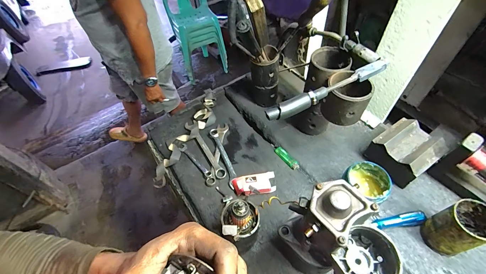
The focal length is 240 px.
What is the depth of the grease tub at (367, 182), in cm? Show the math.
Edges: (350, 166), (388, 197)
True size parallel to the image plane ≈ 11.0 cm
Size in pixels = √((388 - 350)² + (197 - 166)²) = 49 px
Distance = focal length · true size / size in pixels = 240 · 11.0 / 49 = 53.9 cm
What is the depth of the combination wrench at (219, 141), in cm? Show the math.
Edges: (219, 125), (230, 187)
True size parallel to the image plane ≈ 17.5 cm
Size in pixels = √((230 - 219)² + (187 - 125)²) = 63 px
Distance = focal length · true size / size in pixels = 240 · 17.5 / 63 = 66.7 cm
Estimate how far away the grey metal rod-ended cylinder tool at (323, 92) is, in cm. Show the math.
Edges: (267, 118), (387, 65)
True size parallel to the image plane ≈ 25.4 cm
Size in pixels = √((387 - 267)² + (118 - 65)²) = 131 px
Distance = focal length · true size / size in pixels = 240 · 25.4 / 131 = 46.5 cm
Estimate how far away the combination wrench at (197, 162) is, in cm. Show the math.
Edges: (181, 144), (211, 177)
True size parallel to the image plane ≈ 12.4 cm
Size in pixels = √((211 - 181)² + (177 - 144)²) = 45 px
Distance = focal length · true size / size in pixels = 240 · 12.4 / 45 = 66.1 cm
